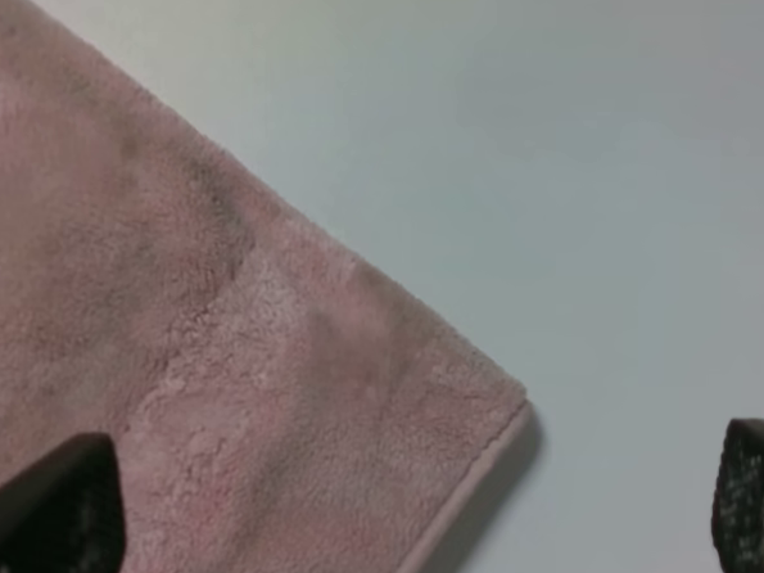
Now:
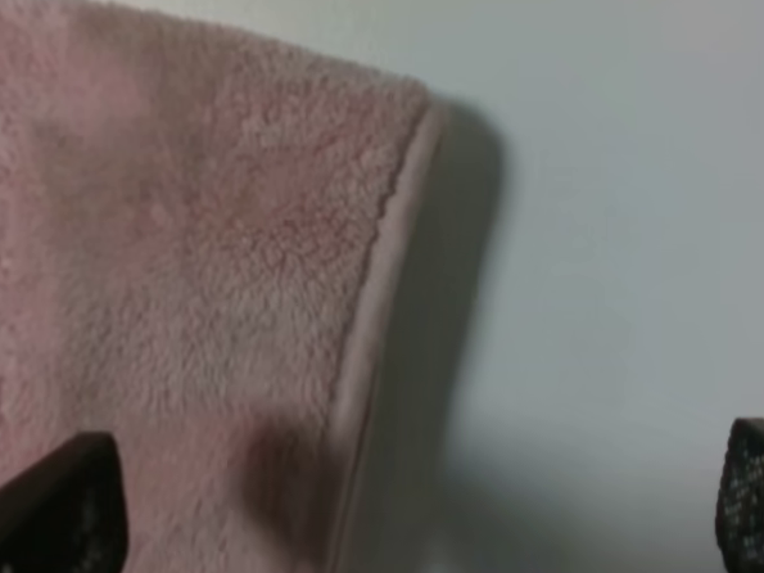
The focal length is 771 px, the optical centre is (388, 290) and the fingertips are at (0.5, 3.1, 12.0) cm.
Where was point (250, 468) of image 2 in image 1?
[356, 558]
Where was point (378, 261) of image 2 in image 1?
[473, 471]
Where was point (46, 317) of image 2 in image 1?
[278, 417]
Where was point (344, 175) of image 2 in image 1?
[478, 418]
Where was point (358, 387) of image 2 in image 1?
[435, 537]
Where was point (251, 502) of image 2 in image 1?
out of view
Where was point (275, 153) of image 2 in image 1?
[444, 389]
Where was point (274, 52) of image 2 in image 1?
[456, 336]
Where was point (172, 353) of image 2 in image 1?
[342, 470]
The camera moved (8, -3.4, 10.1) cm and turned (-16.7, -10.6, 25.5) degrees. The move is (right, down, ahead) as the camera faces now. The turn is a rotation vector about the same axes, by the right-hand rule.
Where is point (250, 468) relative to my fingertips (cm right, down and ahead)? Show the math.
Same point in image 1: (356, 558)
Lens distortion: small
With the camera's turn undone = (356, 558) rotated by (16.7, 10.6, -25.5) degrees = (560, 290)
Parallax in x = 560 − 250 = 310 px
Pixels from centre = 560 − 388 = 172 px
Depth = (focal length × move right − pixels from centre × move ahead) / parallax = (771 × 8 − 172 × 10.1) / 310 = (6168 − 1737.2) / 310 = 4430.8 / 310 = 14.3 cm
Right of the camera = (x − centre x) × depth / focal length = (250 − 388) × 14.3 / 771 = -2.6 cm
Down from the camera = (y − centre y) × depth / focal length = (468 − 290) × 14.3 / 771 = 3.3 cm
From the fingertips = (right, down, depth) − fingertips = (-2.6, 3.3, 14.3) − (0.5, 3.1, 12.0) = (-3.1, 0.2, 2.3) cm
Is that point where the fingertips would close? no
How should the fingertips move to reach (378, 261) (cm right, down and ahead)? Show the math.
Same point in image 1: (473, 471)
Lens distortion: small
With the camera's turn undone = (473, 471) rotated by (16.7, 10.6, -25.5) degrees = (638, 165)
Parallax in x = 638 − 378 = 260 px
Pixels from centre = 638 − 388 = 250 px
Depth = (focal length × move right − pixels from centre × move ahead) / parallax = (771 × 8 − 250 × 10.1) / 260 = (6168 − 2525) / 260 = 3643 / 260 = 14.0 cm
Right of the camera = (x − centre x) × depth / focal length = (378 − 388) × 14.0 / 771 = -0.2 cm
Down from the camera = (y − centre y) × depth / focal length = (261 − 290) × 14.0 / 771 = -0.5 cm
From the fingertips = (right, down, depth) − fingertips = (-0.2, -0.5, 14.0) − (0.5, 3.1, 12.0) = (-0.7, -3.6, 2.0) cm
Is that point where the fingertips would close? no
